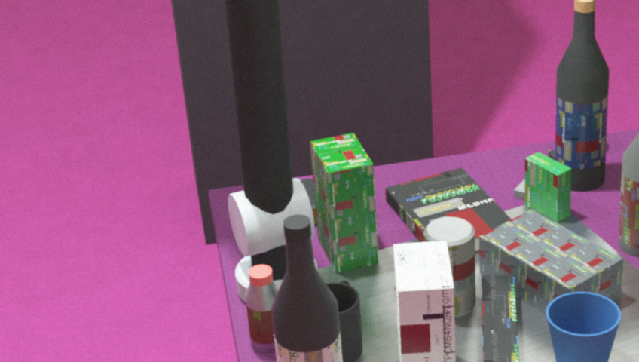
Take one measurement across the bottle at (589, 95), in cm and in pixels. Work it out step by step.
Real size ≈ 7.4 cm
Edge pixels: (556, 95), (608, 96)
Size in pixels = √((608 - 556)² + (96 - 95)²) = 52 px
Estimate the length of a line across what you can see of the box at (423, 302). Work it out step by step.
Real size ≈ 6.7 cm
Edge pixels: (396, 304), (453, 301)
Size in pixels = √((453 - 396)² + (304 - 301)²) = 57 px
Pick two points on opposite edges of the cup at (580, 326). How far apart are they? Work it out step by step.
Real size ≈ 8.2 cm
Edge pixels: (548, 326), (617, 326)
Size in pixels = 617 - 548 = 69 px
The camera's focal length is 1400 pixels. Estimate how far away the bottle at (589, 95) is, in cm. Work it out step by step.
Depth = focal length × real size / size in pixels = 1400 × 7.4 / 52 = 199.2 cm
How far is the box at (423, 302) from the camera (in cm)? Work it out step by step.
Depth = focal length × real size / size in pixels = 1400 × 6.7 / 57 = 164.6 cm
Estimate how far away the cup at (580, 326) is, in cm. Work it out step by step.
Depth = focal length × real size / size in pixels = 1400 × 8.2 / 69 = 166.4 cm
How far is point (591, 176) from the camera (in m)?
2.105
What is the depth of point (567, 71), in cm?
203.1
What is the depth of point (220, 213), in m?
2.137
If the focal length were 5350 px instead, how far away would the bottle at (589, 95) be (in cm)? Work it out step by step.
Depth = focal length × real size / size in pixels = 5350 × 7.4 / 52 = 761.3 cm
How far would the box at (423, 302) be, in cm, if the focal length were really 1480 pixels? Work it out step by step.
Depth = focal length × real size / size in pixels = 1480 × 6.7 / 57 = 174.0 cm
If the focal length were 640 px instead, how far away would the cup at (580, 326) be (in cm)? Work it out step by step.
Depth = focal length × real size / size in pixels = 640 × 8.2 / 69 = 76.1 cm
